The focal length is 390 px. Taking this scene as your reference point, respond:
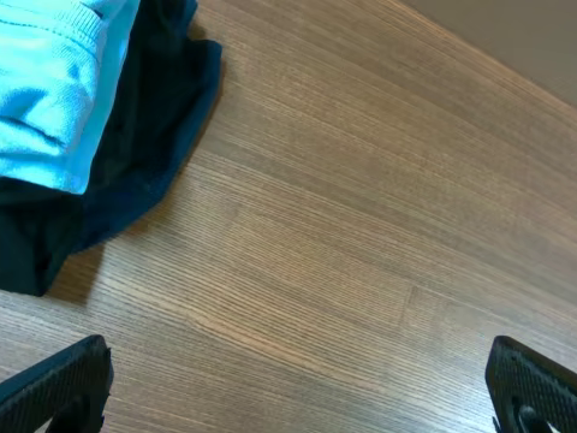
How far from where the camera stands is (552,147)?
41.8cm

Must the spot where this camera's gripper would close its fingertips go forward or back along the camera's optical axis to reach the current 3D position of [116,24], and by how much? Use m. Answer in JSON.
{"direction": "forward", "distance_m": 0.113}

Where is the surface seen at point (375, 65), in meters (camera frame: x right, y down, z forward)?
(0.086, -0.149, 0.381)

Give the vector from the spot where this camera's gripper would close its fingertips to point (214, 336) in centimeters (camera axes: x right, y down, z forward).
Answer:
(-5.6, 5.4, 19.2)

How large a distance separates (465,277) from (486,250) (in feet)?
0.121

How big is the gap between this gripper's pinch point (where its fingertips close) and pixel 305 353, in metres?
0.218

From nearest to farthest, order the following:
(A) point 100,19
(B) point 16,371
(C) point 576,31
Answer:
(A) point 100,19, (B) point 16,371, (C) point 576,31

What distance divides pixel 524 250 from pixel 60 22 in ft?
1.344

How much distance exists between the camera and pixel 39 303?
0.264 m

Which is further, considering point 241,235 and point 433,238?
point 433,238

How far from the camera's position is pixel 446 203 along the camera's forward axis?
14.37 inches

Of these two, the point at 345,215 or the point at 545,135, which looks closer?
the point at 345,215

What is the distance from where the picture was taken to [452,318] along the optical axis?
13.37 inches

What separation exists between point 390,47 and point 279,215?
215 mm

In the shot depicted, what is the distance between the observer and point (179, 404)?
27.1 centimetres

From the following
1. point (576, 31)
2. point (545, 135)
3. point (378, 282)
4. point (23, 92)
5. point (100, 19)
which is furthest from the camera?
point (545, 135)

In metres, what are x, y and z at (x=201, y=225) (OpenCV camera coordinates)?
(-0.067, 0.007, 0.303)

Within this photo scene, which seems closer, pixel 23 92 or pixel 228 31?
pixel 23 92

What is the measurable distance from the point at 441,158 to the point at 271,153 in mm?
171

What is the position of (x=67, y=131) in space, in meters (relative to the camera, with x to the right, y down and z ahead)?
(-0.096, -0.037, 0.173)

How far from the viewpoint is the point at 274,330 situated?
299 millimetres

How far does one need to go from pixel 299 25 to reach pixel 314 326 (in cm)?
27.5

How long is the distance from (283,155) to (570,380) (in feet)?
0.931

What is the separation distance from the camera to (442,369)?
0.326 meters

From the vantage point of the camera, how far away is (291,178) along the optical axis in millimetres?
331

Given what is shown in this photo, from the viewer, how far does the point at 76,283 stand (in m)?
0.272

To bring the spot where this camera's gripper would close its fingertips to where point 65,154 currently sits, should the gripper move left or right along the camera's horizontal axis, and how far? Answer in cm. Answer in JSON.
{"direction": "left", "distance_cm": 10.7}
